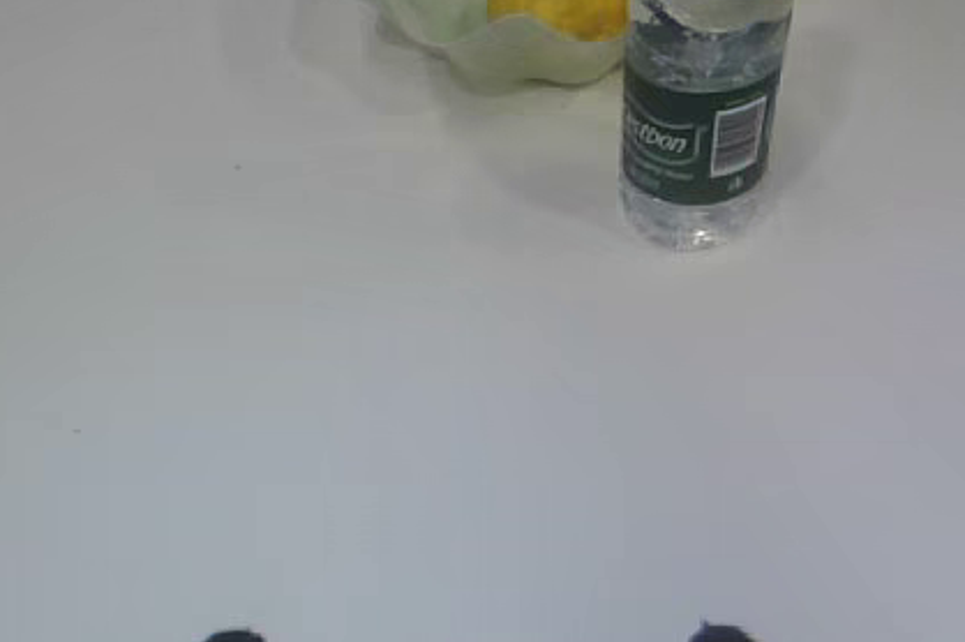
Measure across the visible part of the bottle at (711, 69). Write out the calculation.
True span ≈ 5.8 cm
Edges: (624, 60), (782, 77)
Span in pixels = √((782 - 624)² + (77 - 60)²) = 159 px
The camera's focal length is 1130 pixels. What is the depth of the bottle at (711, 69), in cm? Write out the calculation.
Depth = focal length · true span / span in pixels = 1130 · 5.8 / 159 = 41.2 cm
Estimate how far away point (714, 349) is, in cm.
44.0
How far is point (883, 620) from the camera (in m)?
0.36
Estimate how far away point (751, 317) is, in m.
0.45
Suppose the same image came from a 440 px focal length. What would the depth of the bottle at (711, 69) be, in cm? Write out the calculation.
Depth = focal length · true span / span in pixels = 440 · 5.8 / 159 = 16.1 cm
